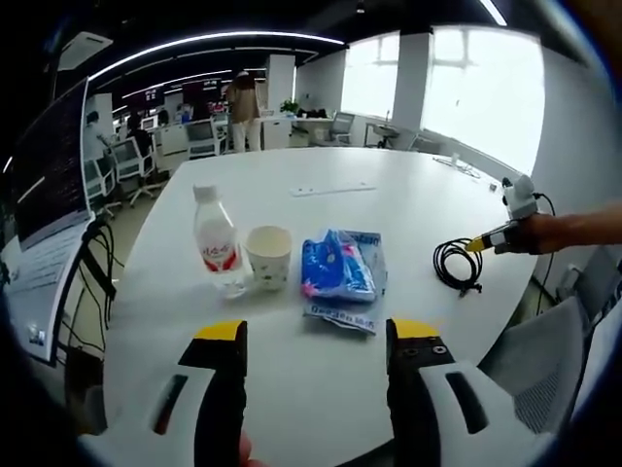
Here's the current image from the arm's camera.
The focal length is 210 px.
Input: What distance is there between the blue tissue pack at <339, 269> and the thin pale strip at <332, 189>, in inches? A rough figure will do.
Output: Around 15 inches.
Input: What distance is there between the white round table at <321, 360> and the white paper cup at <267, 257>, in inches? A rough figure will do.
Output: Around 6 inches.
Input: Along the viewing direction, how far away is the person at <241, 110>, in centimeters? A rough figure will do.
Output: Around 205 centimeters.
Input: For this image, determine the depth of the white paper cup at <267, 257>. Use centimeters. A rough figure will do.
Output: Around 25 centimeters.
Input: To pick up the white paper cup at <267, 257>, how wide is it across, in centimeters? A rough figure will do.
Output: Around 6 centimeters.
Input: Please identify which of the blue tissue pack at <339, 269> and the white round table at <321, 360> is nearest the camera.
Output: The white round table.
